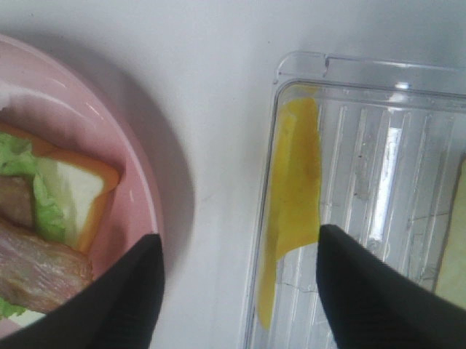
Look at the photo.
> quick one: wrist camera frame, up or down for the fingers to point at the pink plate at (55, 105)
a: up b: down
a: up
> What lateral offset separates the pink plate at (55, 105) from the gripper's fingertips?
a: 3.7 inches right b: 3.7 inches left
b: 3.7 inches left
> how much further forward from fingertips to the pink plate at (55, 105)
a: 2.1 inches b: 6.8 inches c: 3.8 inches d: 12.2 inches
c: 3.8 inches
